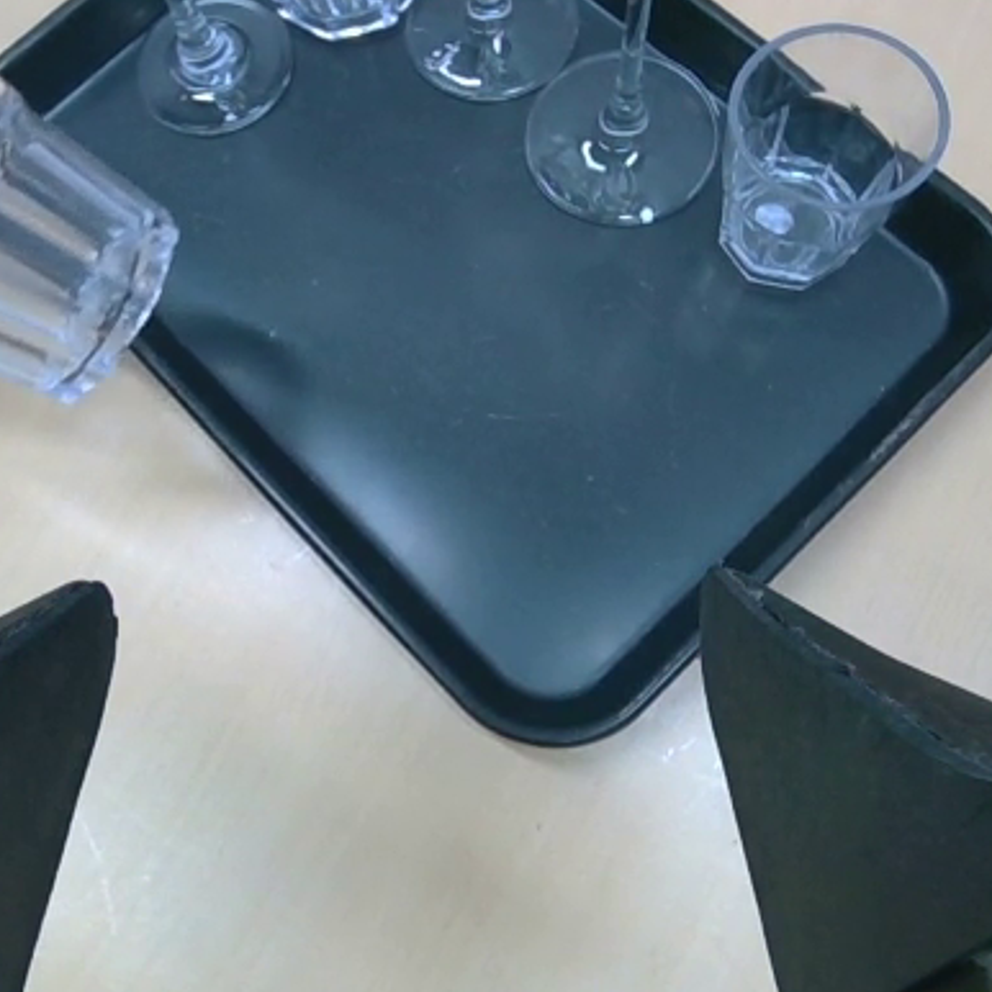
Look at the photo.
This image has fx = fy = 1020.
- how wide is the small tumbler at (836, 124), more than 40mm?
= yes
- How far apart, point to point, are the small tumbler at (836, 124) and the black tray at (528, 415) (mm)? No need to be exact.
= 140
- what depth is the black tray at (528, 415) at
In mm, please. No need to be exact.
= 358
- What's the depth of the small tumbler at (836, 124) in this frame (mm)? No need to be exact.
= 334
